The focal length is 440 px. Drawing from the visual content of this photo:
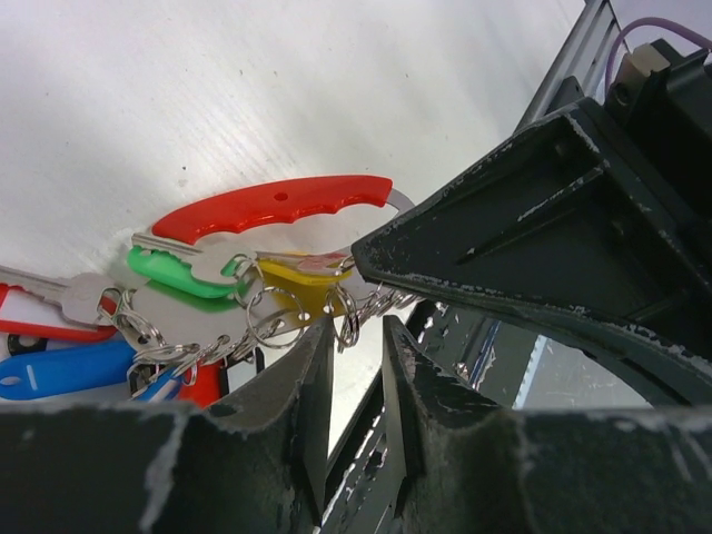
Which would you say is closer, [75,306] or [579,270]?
[579,270]

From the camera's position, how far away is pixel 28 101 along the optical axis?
161 millimetres

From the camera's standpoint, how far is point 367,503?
9.45 inches

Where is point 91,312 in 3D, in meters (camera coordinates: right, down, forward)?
(-0.095, 0.016, 0.151)

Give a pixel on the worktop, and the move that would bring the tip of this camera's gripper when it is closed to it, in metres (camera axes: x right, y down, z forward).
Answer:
[224,90], offset (-0.066, -0.106, 0.063)

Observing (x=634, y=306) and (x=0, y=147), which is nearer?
(x=634, y=306)

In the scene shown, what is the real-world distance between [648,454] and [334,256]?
13.4cm

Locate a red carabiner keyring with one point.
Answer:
(273, 205)

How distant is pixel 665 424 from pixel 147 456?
0.126ft

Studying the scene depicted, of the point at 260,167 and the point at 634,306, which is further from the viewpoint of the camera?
the point at 260,167

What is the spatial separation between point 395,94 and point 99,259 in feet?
0.681

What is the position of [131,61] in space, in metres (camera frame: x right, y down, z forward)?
(-0.100, -0.089, 0.186)

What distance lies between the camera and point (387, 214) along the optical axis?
274mm

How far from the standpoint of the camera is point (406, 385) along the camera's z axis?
0.279 ft

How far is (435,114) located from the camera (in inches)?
12.46

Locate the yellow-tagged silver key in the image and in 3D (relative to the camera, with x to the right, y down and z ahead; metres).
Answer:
(298, 279), at (-0.022, 0.005, 0.151)

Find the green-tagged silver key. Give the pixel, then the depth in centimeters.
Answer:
(168,273), 16.2 centimeters

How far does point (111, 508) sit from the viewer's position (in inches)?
1.14

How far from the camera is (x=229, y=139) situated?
212 millimetres

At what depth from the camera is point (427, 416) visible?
0.065m

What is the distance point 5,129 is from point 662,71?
0.209 m
